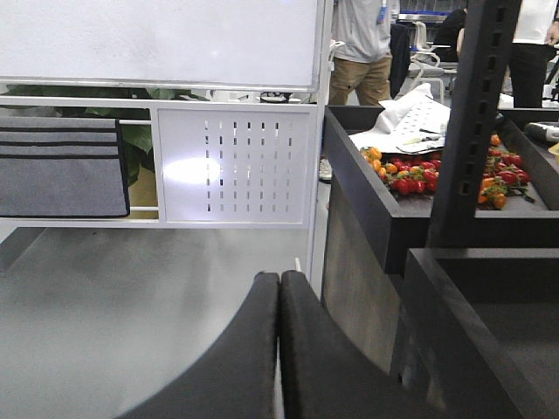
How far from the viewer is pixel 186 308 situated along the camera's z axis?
1.601m

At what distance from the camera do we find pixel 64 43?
3.653ft

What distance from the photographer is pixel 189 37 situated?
1126 millimetres

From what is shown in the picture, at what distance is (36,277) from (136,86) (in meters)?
1.064

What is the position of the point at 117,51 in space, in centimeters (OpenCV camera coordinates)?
(-42.6, -37.9, 112.9)

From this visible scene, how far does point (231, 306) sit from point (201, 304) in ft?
0.375

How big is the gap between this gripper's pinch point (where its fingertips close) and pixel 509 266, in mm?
544

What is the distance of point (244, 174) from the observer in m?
1.294

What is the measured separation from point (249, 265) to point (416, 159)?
105.3 cm

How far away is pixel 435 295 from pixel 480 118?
22.4 cm

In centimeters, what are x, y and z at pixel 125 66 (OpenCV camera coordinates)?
(-41.1, -34.5, 114.5)

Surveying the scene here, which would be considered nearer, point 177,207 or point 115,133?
point 115,133

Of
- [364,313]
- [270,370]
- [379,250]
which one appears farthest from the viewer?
[364,313]

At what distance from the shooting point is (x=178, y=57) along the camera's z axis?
114.4 cm

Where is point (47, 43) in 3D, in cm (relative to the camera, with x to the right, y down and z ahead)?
(-59.9, -39.5, 111.2)

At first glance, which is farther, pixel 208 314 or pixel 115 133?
pixel 208 314

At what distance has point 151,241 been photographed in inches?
81.77

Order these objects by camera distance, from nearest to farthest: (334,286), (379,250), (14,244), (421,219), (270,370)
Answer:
1. (270,370)
2. (421,219)
3. (379,250)
4. (334,286)
5. (14,244)

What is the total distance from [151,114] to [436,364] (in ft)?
3.196

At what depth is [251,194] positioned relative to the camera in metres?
1.322

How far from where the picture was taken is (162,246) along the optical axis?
2026 millimetres

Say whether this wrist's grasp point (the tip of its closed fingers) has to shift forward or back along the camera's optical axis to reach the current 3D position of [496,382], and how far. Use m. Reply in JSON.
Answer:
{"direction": "forward", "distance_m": 0.253}

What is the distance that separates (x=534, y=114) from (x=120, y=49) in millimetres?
1200

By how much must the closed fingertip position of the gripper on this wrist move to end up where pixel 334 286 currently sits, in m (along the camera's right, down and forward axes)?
(0.166, 0.246, 1.189)

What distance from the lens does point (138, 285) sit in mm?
1730

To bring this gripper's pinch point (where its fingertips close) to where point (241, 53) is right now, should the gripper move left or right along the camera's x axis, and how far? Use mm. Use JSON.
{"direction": "left", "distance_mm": 104}

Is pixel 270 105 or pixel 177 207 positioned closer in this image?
pixel 270 105
